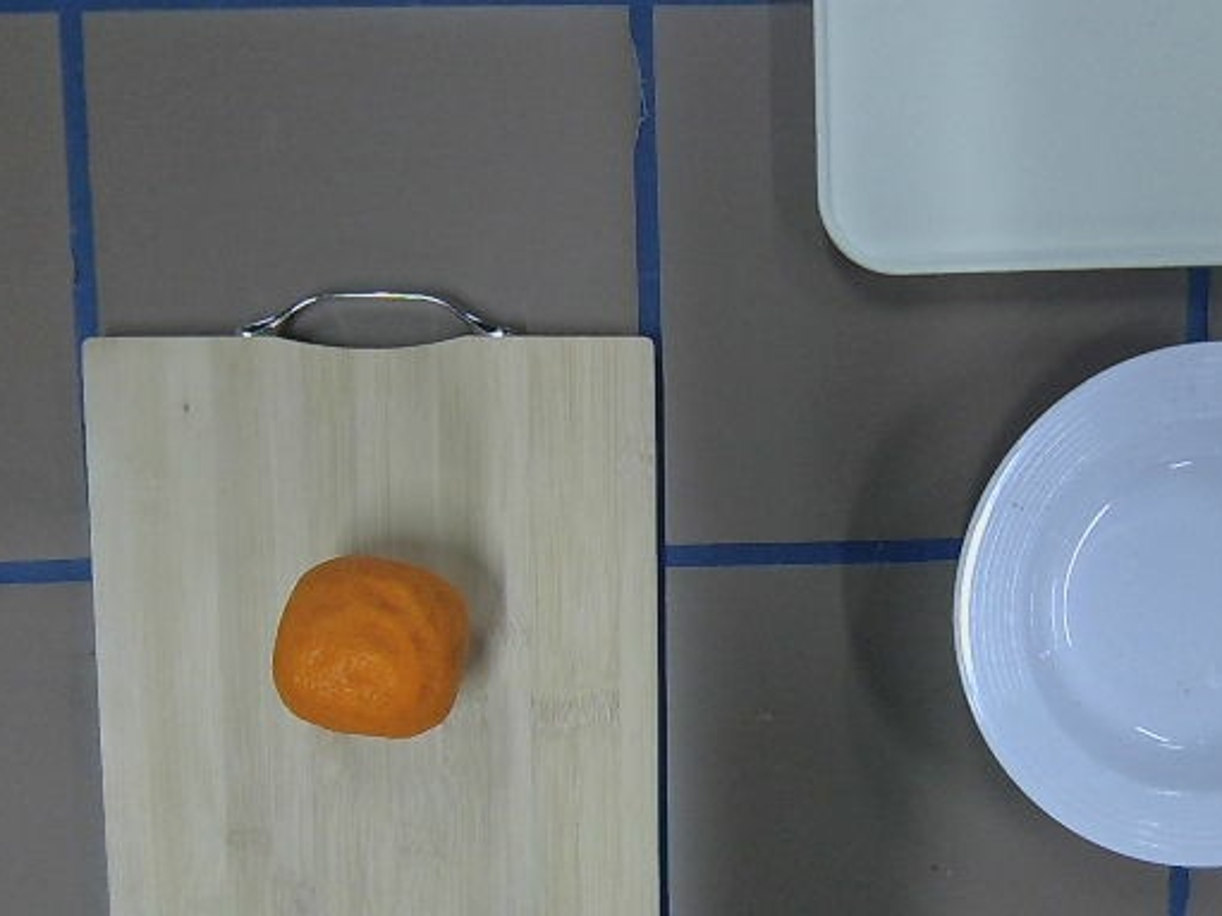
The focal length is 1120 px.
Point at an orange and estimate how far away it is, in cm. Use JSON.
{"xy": [371, 646], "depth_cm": 42.6}
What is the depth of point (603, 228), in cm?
48.5
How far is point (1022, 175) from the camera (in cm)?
48.4
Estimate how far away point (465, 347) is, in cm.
48.2
